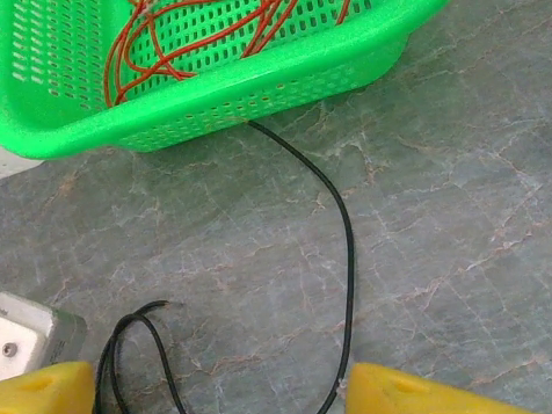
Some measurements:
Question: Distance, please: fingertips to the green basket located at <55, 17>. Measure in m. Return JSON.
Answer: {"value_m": 0.292}

